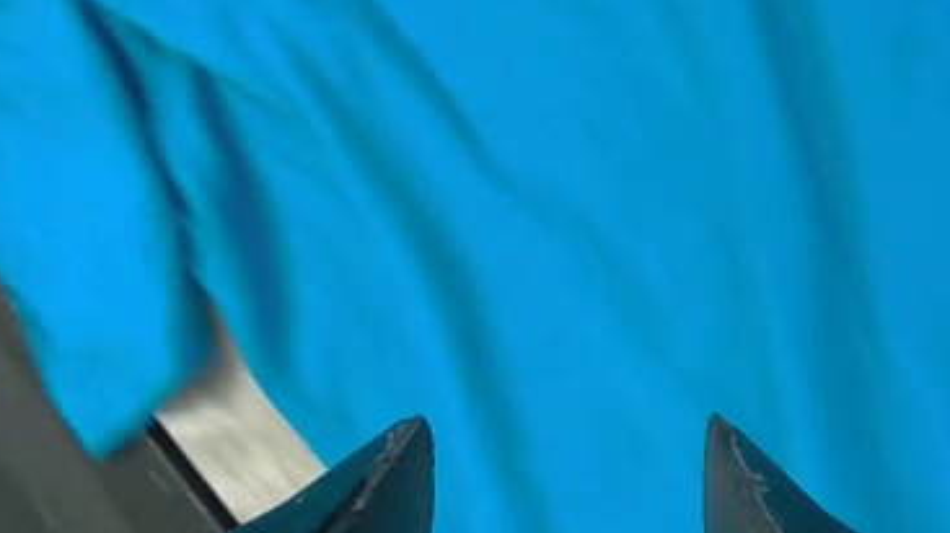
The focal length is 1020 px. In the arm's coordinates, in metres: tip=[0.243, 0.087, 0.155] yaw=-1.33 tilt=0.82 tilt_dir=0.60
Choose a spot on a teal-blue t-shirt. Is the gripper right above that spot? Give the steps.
Teal-blue t-shirt: at (894, 86)
Where the gripper would land: (770, 329)
Error right in the picture ≈ 0.031 m
Error up in the picture ≈ 0.064 m
Picture right, in the arm's axes = (cos(yaw), sin(yaw)) = (cos(-1.33), sin(-1.33)) = (0.238, -0.971)
Picture up, in the arm's axes = (-sin(yaw), cos(yaw)) = (0.971, 0.238)
Move = error right · picture right + error up · picture up = 0.031 · (0.238, -0.971) + 0.064 · (0.971, 0.238) = (0.070, -0.015) m
Goal = tip + move = (0.243, 0.087) + (0.070, -0.015) = (0.313, 0.072) m
Distance to move = √(0.070² + (-0.015)²) = 0.072 m
Lined up (within 0.02 m)? 0.072 ≥ 0.02, so no
